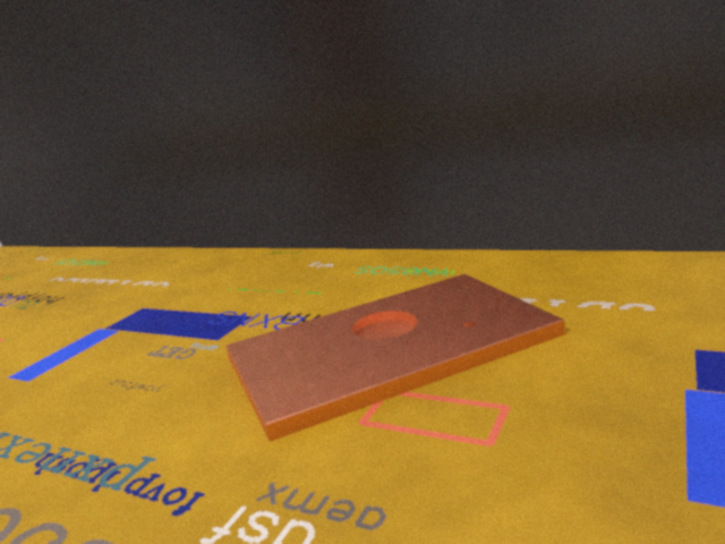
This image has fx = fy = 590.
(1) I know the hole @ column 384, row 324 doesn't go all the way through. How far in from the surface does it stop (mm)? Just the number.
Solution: 5
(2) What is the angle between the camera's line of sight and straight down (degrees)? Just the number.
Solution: 71
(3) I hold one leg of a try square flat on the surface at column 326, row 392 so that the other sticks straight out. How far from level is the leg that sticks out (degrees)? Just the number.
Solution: 90
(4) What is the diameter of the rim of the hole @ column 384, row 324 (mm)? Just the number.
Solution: 34
